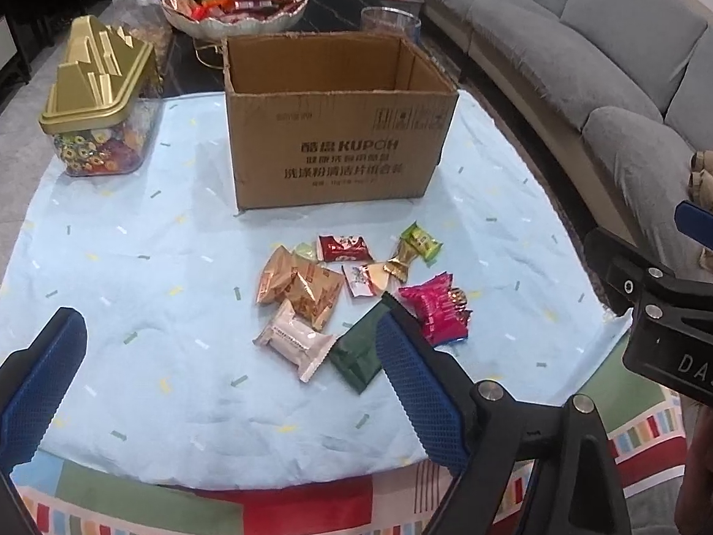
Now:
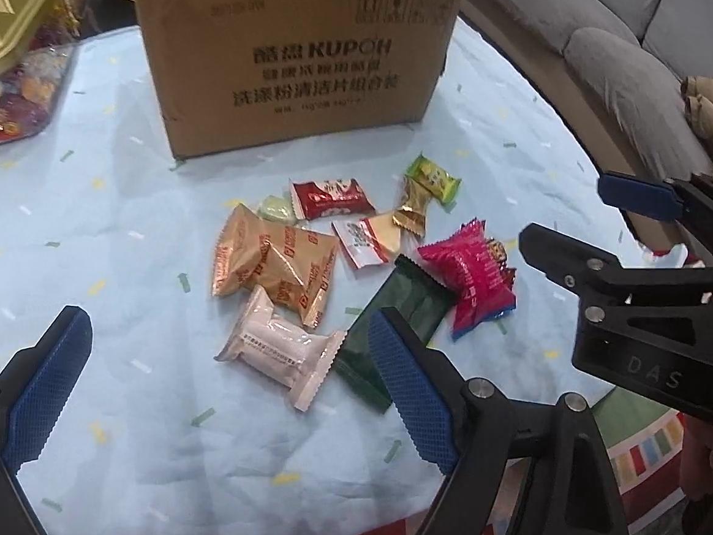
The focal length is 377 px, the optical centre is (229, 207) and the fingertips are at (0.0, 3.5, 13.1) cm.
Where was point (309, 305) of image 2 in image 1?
[318, 315]
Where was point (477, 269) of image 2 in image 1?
[436, 306]
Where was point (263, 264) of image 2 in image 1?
[291, 285]
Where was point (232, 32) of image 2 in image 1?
[289, 131]
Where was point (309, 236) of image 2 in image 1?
[324, 272]
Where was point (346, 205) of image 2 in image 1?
[353, 254]
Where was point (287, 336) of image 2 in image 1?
[301, 331]
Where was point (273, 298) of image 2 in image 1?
[295, 309]
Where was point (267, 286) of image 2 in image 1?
[292, 300]
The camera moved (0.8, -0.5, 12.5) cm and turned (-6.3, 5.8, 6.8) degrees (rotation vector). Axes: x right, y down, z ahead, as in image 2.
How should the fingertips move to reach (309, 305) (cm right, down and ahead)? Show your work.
Same point in image 1: (318, 315)
Lens distortion: too large to triangulate
Depth by eye ≈ 20.9 cm
Right of the camera ≈ 4.6 cm
Down from the camera ≈ 5.7 cm
Offset = (right, down, depth) − fingertips = (4.6, 5.7, 20.9) − (0.0, 3.5, 13.1) = (4.6, 2.2, 7.8) cm
Is that point where the fingertips would close? no
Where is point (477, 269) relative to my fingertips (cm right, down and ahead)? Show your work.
Same point in image 1: (436, 306)
Lens distortion: large, but it has little effect on this depth
With the camera's turn undone = (436, 306) rotated by (6.3, -5.8, -6.8) degrees = (393, 238)
Disparity in x = 393 − 477 = -84 px
Pixels from centre = 393 − 229 = 164 px
Depth = (focal length × move right − pixels from centre × move ahead) / disparity = (377 × 0.8 − 164 × 12.5) / (-84) = (301.6 − 2050) / (-84) = -1748.4 / (-84) = 20.8 cm
Right of the camera ≈ 16.4 cm
Down from the camera ≈ 4.1 cm
Offset = (right, down, depth) − fingertips = (16.4, 4.1, 20.8) − (0.0, 3.5, 13.1) = (16.4, 0.6, 7.7) cm
Is that point where the fingertips would close? no
